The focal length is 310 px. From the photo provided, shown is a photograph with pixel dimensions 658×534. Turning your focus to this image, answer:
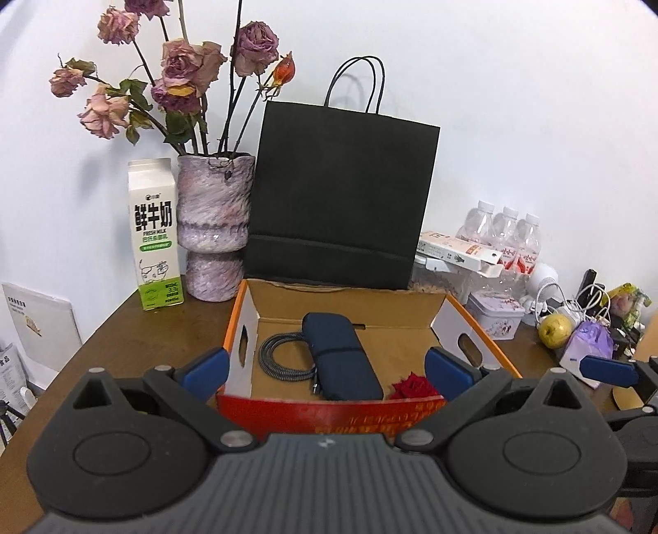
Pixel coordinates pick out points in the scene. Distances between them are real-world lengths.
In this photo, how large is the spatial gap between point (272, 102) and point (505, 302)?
1.698ft

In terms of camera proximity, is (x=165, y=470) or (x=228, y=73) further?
(x=228, y=73)

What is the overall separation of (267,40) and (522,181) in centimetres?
53.2

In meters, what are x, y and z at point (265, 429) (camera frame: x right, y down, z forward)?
(-0.057, 0.143, 0.252)

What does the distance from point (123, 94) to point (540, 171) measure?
74.7 centimetres

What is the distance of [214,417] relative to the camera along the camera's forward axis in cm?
6.6

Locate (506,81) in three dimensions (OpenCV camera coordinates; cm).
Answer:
(34.8, -37.4, 43.6)

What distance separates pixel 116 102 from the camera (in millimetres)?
271

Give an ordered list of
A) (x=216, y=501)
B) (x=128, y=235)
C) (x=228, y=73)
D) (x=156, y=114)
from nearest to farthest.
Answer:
1. (x=216, y=501)
2. (x=156, y=114)
3. (x=228, y=73)
4. (x=128, y=235)

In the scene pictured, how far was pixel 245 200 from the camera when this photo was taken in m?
0.448

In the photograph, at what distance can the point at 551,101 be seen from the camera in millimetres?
440

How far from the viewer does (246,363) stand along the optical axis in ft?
1.121

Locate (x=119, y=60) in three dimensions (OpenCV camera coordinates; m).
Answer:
(-0.431, -0.441, 0.403)

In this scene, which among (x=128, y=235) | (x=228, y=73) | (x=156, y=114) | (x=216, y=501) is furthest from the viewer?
(x=128, y=235)

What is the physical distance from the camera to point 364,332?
0.476 meters

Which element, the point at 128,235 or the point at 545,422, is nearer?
the point at 545,422

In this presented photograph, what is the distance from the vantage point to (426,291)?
0.493 metres

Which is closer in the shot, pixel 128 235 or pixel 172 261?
pixel 172 261

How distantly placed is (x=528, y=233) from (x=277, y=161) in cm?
50.3

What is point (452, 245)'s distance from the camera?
47.1 centimetres

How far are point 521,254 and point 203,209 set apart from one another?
58.4 cm

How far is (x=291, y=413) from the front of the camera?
244mm

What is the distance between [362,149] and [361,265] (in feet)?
0.565
